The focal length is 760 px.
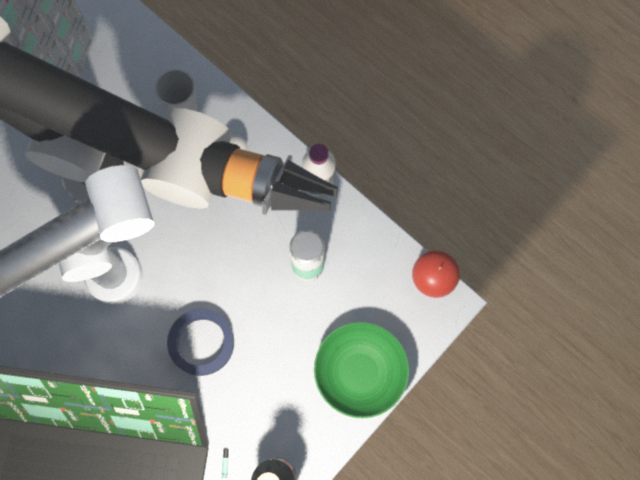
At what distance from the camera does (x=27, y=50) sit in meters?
1.147

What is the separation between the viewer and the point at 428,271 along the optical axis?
3.899 ft

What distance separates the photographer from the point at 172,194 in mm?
1102

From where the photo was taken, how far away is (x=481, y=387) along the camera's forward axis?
213.3 cm

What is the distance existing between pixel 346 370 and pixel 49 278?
513 millimetres

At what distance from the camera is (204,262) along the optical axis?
126.1 cm

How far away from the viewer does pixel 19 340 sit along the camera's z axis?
48.24 inches

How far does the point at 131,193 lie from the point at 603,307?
1660 mm

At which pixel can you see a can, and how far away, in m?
(307, 255), 1.126 m

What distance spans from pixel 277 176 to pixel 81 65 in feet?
1.639

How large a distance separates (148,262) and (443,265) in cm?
48.5

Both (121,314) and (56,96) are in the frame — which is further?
(121,314)

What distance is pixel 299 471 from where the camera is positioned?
1.174 metres

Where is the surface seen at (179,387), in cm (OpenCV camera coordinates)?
(-22.4, 23.5, 120.7)

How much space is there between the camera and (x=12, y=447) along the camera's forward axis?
1170mm

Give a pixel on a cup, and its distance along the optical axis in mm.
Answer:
[176, 90], 1306 mm

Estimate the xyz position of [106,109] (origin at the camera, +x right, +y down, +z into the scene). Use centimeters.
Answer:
(-28.5, -17.4, 101.2)

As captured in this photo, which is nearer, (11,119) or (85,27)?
(11,119)
